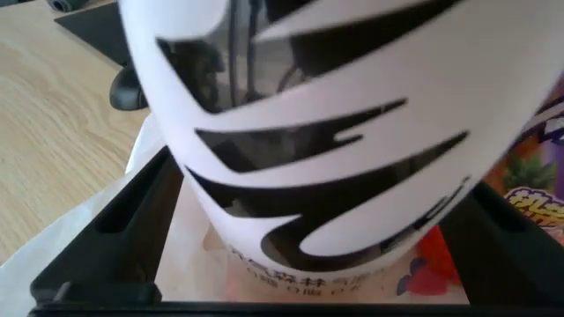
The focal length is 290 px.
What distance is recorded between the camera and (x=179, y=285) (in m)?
0.145

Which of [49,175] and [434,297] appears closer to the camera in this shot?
[434,297]

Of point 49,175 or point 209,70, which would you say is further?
point 49,175

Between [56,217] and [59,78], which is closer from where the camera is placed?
[56,217]

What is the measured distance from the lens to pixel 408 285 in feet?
0.505

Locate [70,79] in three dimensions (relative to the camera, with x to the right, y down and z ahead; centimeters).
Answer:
(-23.1, -8.4, 31.7)

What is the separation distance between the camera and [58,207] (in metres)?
0.197

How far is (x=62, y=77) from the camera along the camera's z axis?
1.047 ft

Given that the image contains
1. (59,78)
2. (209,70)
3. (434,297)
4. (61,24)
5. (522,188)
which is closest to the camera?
(209,70)

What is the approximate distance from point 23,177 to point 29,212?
0.128 ft

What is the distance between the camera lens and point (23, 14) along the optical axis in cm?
45.4

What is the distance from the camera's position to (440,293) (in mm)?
150

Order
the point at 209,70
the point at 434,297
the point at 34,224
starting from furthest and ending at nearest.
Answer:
the point at 34,224, the point at 434,297, the point at 209,70

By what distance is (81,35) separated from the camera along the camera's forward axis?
0.383m

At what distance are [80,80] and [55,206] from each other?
17.8 cm

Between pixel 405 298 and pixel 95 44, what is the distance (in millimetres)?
422

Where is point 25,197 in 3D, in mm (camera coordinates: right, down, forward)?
(-178, 29, 202)

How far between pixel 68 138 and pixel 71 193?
0.068 meters

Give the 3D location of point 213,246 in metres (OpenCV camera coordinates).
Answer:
(-0.039, 0.051, 0.166)

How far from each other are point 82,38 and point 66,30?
0.061 metres

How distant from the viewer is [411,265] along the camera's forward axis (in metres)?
0.158

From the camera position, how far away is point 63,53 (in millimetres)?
360

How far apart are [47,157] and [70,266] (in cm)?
21.9
